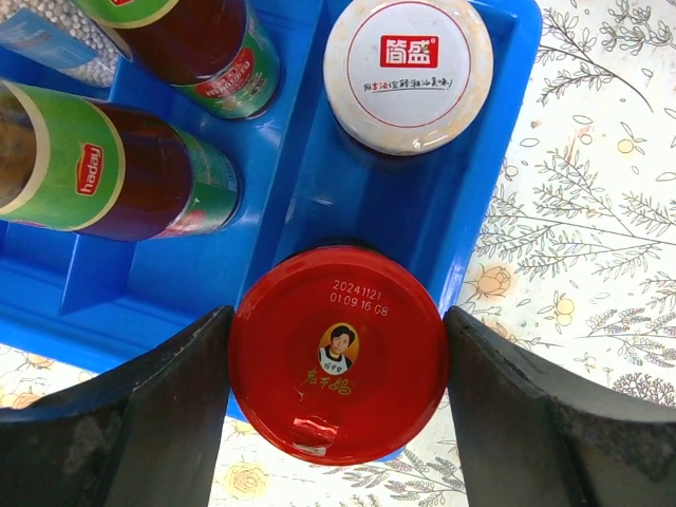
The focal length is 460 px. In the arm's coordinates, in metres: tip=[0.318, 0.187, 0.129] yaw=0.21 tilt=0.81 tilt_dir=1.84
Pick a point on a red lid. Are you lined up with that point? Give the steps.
Red lid: at (338, 395)
Going straight down, the gripper lands at: (338, 314)
Offset right in the picture ≈ 0.001 m
Offset up in the picture ≈ -0.021 m
Picture right, in the arm's axes = (cos(yaw), sin(yaw)) = (cos(0.21), sin(0.21)) = (0.978, 0.208)
Picture up, in the arm's axes = (-sin(yaw), cos(yaw)) = (-0.208, 0.978)
Move = offset right * picture right + offset up * picture up = 0.001 * (0.978, 0.208) + (-0.021) * (-0.208, 0.978) = (0.005, -0.020) m
Target = tip + move = (0.318, 0.187) + (0.005, -0.020) = (0.323, 0.167) m
Distance to move = sqrt(0.005^2 + (-0.020)^2) = 0.021 m
Lined up (within 0.02 m)? 0.021 >= 0.02, so no
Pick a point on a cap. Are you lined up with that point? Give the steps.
Cap: at (410, 47)
Going straight down, the gripper lands at: (338, 314)
Offset right in the picture ≈ 0.025 m
Offset up in the picture ≈ 0.093 m
Picture right, in the arm's axes = (cos(yaw), sin(yaw)) = (cos(0.21), sin(0.21)) = (0.978, 0.208)
Picture up, in the arm's axes = (-sin(yaw), cos(yaw)) = (-0.208, 0.978)
Move = offset right * picture right + offset up * picture up = 0.025 * (0.978, 0.208) + 0.093 * (-0.208, 0.978) = (0.005, 0.096) m
Target = tip + move = (0.318, 0.187) + (0.005, 0.096) = (0.323, 0.283) m
Distance to move = sqrt(0.005^2 + 0.096^2) = 0.096 m
Lined up (within 0.02 m)? 0.096 >= 0.02, so no
